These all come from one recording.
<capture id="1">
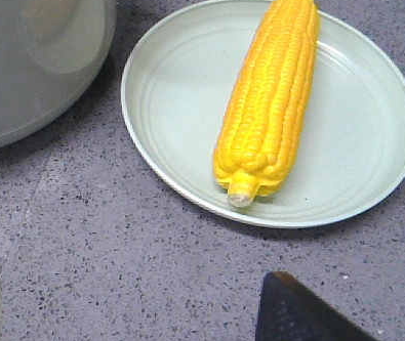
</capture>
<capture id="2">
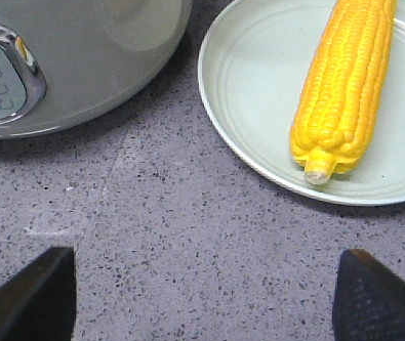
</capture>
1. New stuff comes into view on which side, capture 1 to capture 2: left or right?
Left.
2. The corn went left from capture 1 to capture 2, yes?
No.
